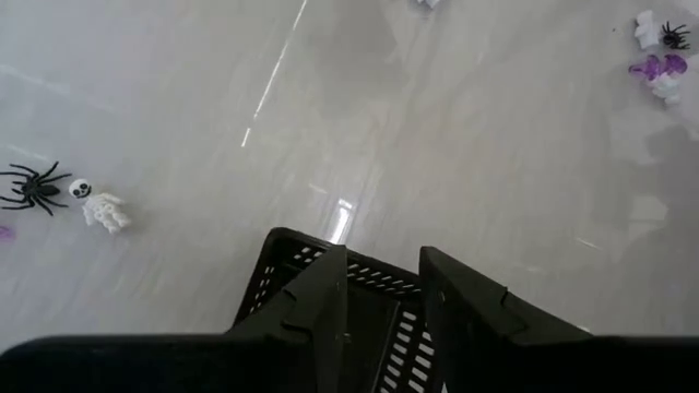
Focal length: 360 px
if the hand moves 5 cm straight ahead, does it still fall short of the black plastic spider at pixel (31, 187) Yes.
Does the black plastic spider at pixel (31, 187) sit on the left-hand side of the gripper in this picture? Yes.
